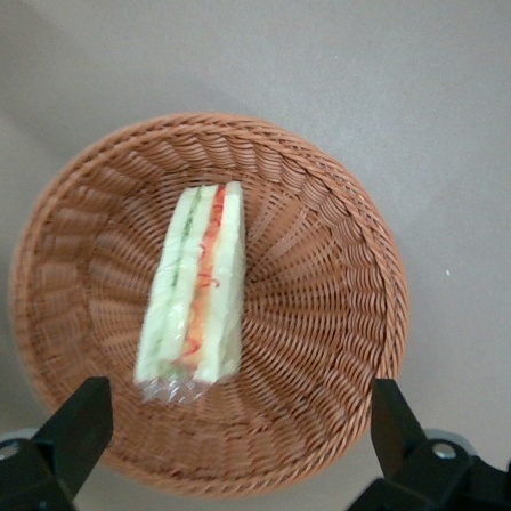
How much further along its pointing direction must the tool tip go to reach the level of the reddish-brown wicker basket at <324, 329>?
about 192 mm

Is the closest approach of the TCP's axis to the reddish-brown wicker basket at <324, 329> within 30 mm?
no

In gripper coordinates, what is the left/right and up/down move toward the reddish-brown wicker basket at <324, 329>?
right by 51 mm / down by 50 mm

